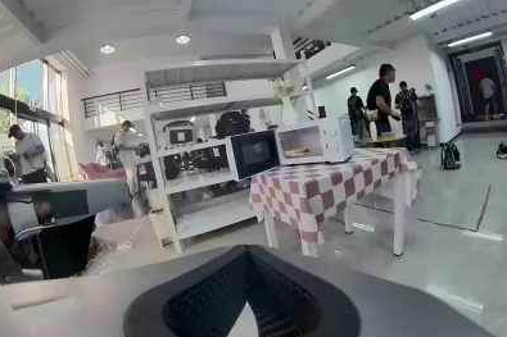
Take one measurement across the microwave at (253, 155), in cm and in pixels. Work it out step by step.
True size ≈ 23.4 cm
Endpoints: (249, 132), (256, 173)
Apparent size = √((256 − 249)² + (173 − 132)²) = 42 px
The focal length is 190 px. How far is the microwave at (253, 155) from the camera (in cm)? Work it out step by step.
Distance from the camera = focal length × true size ÷ apparent size = 190 × 23.4 ÷ 42 = 105.9 cm
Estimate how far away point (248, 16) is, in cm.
263.4
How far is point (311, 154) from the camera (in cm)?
115.6
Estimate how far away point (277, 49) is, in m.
2.88
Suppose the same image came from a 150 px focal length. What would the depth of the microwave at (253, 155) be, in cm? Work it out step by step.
Distance from the camera = focal length × true size ÷ apparent size = 150 × 23.4 ÷ 42 = 83.6 cm
